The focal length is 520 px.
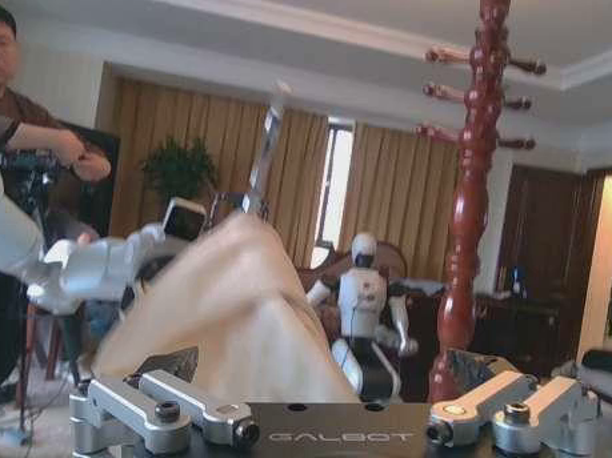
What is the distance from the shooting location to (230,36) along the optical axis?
411.6 centimetres

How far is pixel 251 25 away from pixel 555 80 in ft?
7.96

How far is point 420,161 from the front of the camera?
562.5cm

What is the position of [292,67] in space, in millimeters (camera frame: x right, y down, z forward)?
(-120, -1446, 4679)

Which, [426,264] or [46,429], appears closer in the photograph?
[46,429]

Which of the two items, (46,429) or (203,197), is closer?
(46,429)

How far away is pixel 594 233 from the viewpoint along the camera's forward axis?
510.3 cm

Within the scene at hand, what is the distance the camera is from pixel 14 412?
2.46m

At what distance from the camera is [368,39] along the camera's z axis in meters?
3.88

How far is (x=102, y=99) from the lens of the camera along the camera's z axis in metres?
4.54

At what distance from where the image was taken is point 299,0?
363.1cm

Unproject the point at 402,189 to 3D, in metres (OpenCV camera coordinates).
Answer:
(1.023, -0.418, 5.603)

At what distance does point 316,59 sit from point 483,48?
11.138ft

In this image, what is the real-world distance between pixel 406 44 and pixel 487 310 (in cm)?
205.5

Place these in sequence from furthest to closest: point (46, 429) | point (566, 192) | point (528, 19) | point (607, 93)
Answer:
point (566, 192) → point (607, 93) → point (528, 19) → point (46, 429)

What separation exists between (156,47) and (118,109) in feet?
2.57

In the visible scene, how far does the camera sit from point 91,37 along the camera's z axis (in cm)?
443.1
